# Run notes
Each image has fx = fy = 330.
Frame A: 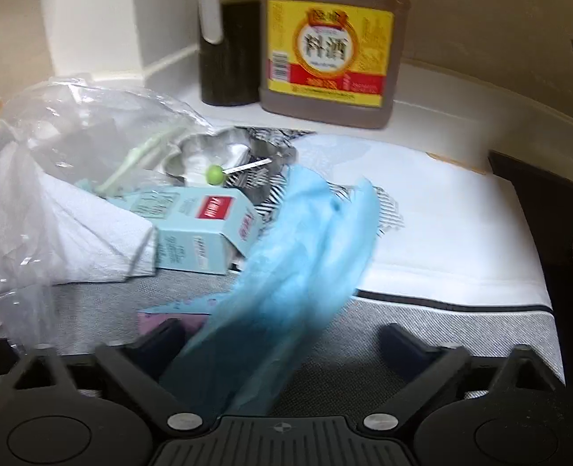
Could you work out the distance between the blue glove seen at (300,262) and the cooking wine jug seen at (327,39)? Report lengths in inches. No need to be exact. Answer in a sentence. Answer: In the real scene, the blue glove seen at (300,262) and the cooking wine jug seen at (327,39) are separated by 8 in, point to point.
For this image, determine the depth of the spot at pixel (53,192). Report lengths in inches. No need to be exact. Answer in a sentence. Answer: In this image, the depth of the spot at pixel (53,192) is roughly 6 in.
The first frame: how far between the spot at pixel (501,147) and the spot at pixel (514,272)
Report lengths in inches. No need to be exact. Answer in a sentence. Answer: The spot at pixel (501,147) and the spot at pixel (514,272) are 8 in apart.
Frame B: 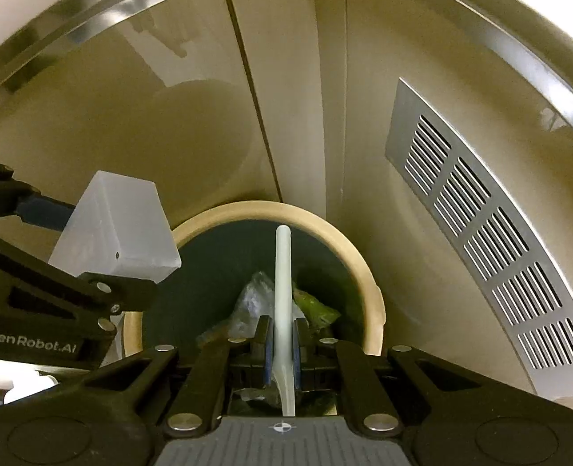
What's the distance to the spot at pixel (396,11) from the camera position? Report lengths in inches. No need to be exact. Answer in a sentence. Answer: The distance from the camera to the spot at pixel (396,11) is 6 in.
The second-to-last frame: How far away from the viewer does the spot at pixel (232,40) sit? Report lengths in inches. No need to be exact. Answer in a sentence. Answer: The spot at pixel (232,40) sits 11 in from the camera.
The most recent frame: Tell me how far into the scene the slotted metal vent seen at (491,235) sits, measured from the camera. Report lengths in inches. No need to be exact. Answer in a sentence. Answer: Seen from the camera, the slotted metal vent seen at (491,235) lies at a depth of 7 in.
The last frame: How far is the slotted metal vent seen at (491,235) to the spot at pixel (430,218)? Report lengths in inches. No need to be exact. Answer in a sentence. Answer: The 3D distance between the slotted metal vent seen at (491,235) and the spot at pixel (430,218) comes to 3 in.
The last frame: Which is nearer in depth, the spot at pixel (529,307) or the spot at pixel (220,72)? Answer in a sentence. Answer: Between the spot at pixel (529,307) and the spot at pixel (220,72), the lens is nearest to the spot at pixel (529,307).
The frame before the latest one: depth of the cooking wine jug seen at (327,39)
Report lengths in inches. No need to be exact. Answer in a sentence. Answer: The camera is separated from the cooking wine jug seen at (327,39) by 10 in.
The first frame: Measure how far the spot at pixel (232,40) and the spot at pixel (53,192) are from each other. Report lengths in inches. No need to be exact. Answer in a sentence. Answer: The distance from the spot at pixel (232,40) to the spot at pixel (53,192) is 9 in.
